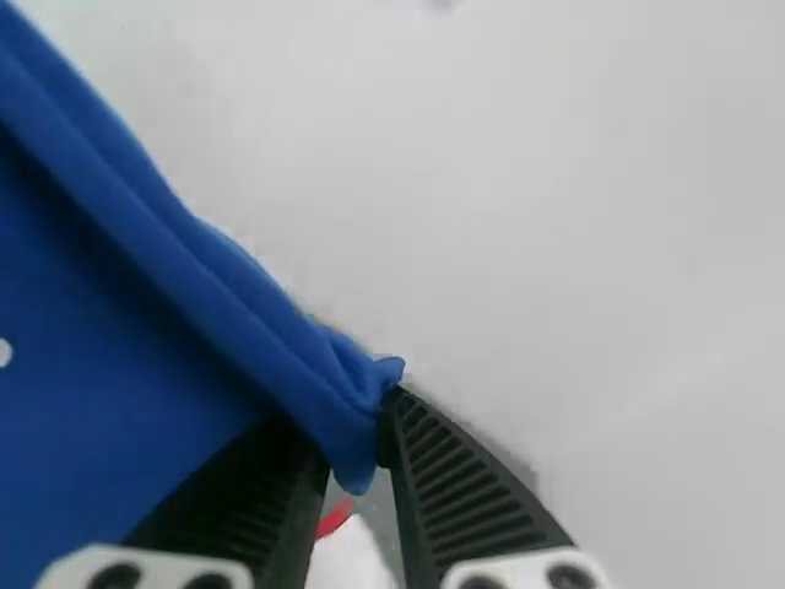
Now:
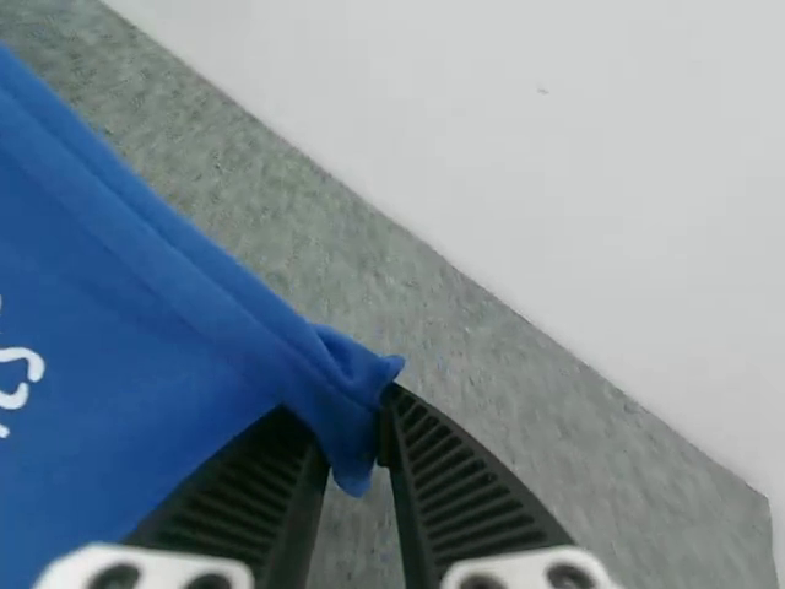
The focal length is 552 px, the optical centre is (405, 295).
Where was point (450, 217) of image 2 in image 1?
[311, 293]
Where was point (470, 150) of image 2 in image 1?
[320, 252]
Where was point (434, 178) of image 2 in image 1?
[300, 269]
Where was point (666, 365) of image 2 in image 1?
[454, 385]
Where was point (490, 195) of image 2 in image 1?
[334, 279]
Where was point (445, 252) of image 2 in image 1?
[309, 314]
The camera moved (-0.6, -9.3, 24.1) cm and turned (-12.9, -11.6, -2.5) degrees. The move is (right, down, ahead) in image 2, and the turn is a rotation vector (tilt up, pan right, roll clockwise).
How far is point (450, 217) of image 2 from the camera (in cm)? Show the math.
Same point in image 1: (311, 293)
Lens distortion: small
Corrected for the turn = (311, 293) rotated by (12.9, 11.6, 2.5) degrees = (426, 165)
Disparity in y = 165 - 217 = -52 px
Pixels from centre = 165 - 295 = -130 px
Depth = (focal length * move down - pixels from centre * move ahead) / disparity = (552 * (-9.3) - (-130) * 24.1) / (-52) = (-5133.6 - (-3133)) / (-52) = -2000.6 / (-52) = 38.5 cm
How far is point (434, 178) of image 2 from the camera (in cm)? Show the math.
Same point in image 1: (300, 269)
Lens distortion: small
Corrected for the turn = (300, 269) rotated by (12.9, 11.6, 2.5) degrees = (416, 140)
Disparity in y = 140 - 178 = -38 px
Pixels from centre = 140 - 295 = -155 px
Depth = (focal length * move down - pixels from centre * move ahead) / disparity = (552 * (-9.3) - (-155) * 24.1) / (-38) = (-5133.6 - (-3735.5)) / (-38) = -1398.1 / (-38) = 36.8 cm
